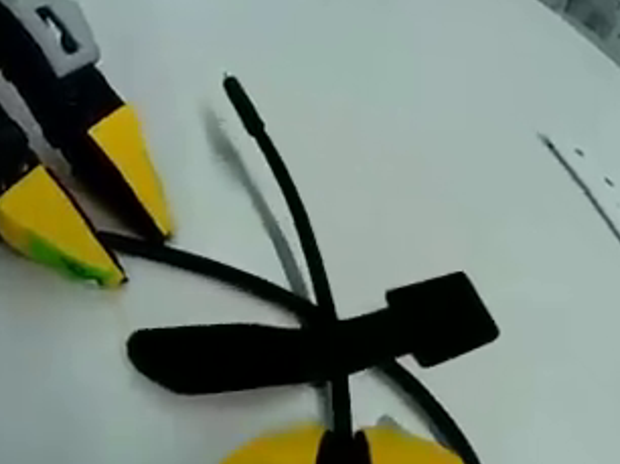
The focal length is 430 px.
<question>What's the distance from my viewpoint to the spot at (290, 250)?</question>
<answer>Around 16.7 centimetres.</answer>
<question>Estimate the distance that separates the spot at (23, 313) and the spot at (199, 13).</question>
<answer>Around 24.4 centimetres.</answer>
<question>the depth at the strap @ (272, 353)?</question>
<answer>Around 12.4 centimetres.</answer>
<question>distance camera the spot at (276, 276)</question>
<answer>Around 15.8 centimetres.</answer>
<question>Is it the spot at (144, 392) or the spot at (266, 302) that's farther from the camera?</question>
<answer>The spot at (266, 302).</answer>
<question>Can you tell how far the spot at (13, 130) is from the camera?</question>
<answer>Around 11.0 centimetres.</answer>
